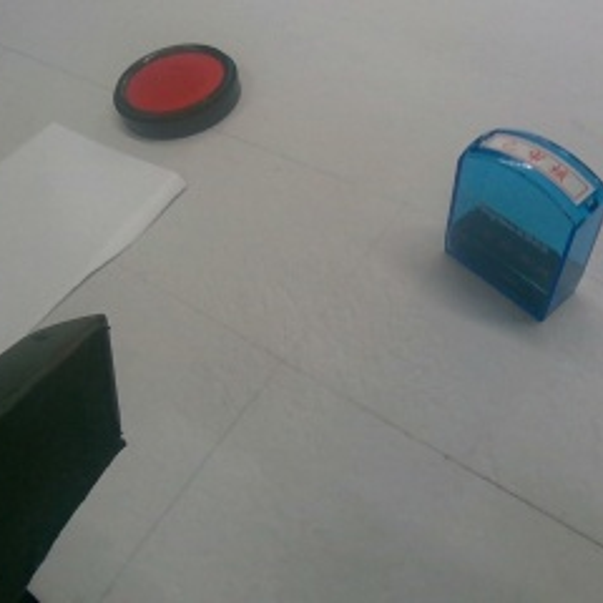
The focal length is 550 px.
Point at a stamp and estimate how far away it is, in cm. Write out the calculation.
Position in the image: (528, 224)
Endpoints: (459, 165), (587, 262)
Apparent size = √((587 - 459)² + (262 - 165)²) = 161 px
True size ≈ 5.5 cm
Depth = focal length · true size / apparent size = 550 · 5.5 / 161 = 18.8 cm
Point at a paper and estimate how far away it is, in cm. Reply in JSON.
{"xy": [1, 257], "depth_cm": 25.7}
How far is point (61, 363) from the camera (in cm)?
7.3
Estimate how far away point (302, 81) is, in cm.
30.6
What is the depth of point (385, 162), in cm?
26.2
